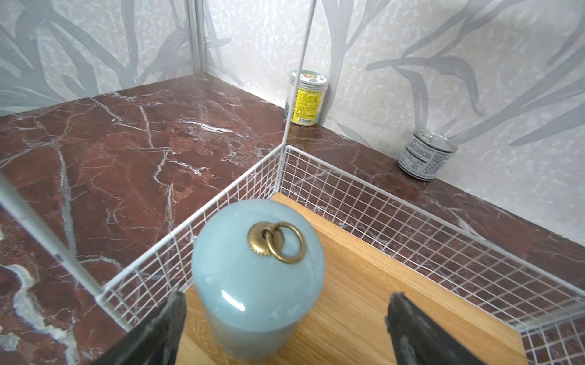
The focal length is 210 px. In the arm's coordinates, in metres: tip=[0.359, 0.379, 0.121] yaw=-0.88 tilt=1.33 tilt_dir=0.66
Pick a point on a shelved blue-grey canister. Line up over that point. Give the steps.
Shelved blue-grey canister: pixel (259, 260)
Where the gripper would land: (282, 314)
Gap right in the image ≈ -0.015 m
Gap up in the image ≈ 0.021 m
Image right, in the arm's axes = (cos(yaw), sin(yaw)) = (cos(-0.88), sin(-0.88)) = (0.637, -0.771)
Image up, in the arm's axes = (-sin(yaw), cos(yaw)) = (0.771, 0.637)
Move = gap right × image right + gap up × image up = -0.015 × (0.637, -0.771) + 0.021 × (0.771, 0.637) = (0.007, 0.025) m
Target = tip + move = (0.359, 0.379) + (0.007, 0.025) = (0.366, 0.404) m
Distance to move = √(0.007² + 0.025²) = 0.026 m
Lined up before the move (within 0.02 m)? 0.026 ≥ 0.02, so no
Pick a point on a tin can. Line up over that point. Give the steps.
Tin can: pixel (429, 148)
Where the gripper would land: (282, 314)
Gap right in the image ≈ 0.255 m
Gap up in the image ≈ 0.271 m
Image right, in the arm's axes = (cos(yaw), sin(yaw)) = (cos(-0.88), sin(-0.88)) = (0.637, -0.771)
Image up, in the arm's axes = (-sin(yaw), cos(yaw)) = (0.771, 0.637)
Move = gap right × image right + gap up × image up = 0.255 × (0.637, -0.771) + 0.271 × (0.771, 0.637) = (0.371, -0.024) m
Target = tip + move = (0.359, 0.379) + (0.371, -0.024) = (0.730, 0.355) m
Distance to move = √(0.371² + (-0.024)²) = 0.372 m
Lined up before the move (within 0.02 m)? 0.372 ≥ 0.02, so no
